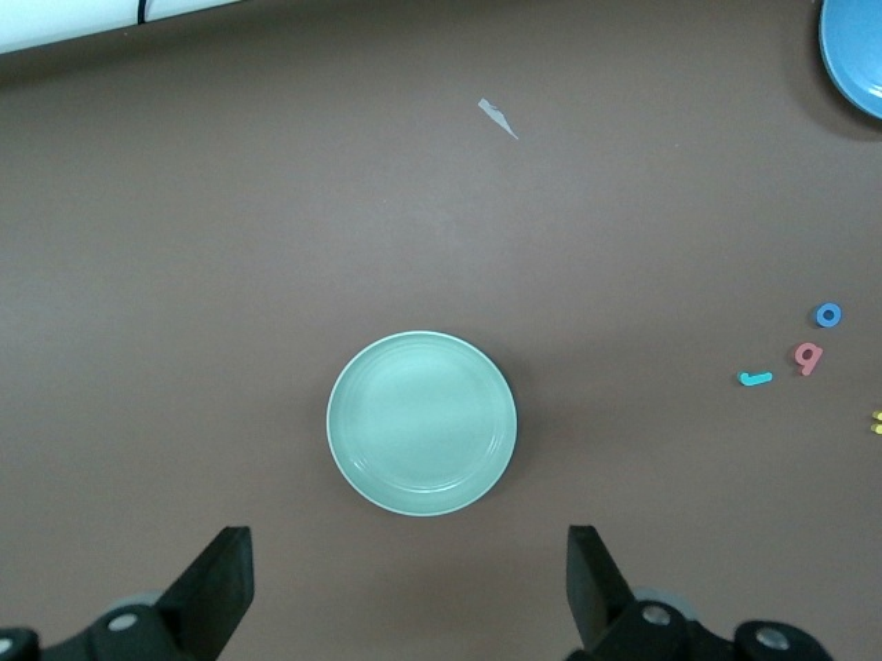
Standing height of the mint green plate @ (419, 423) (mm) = 19
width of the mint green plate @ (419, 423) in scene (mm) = 198
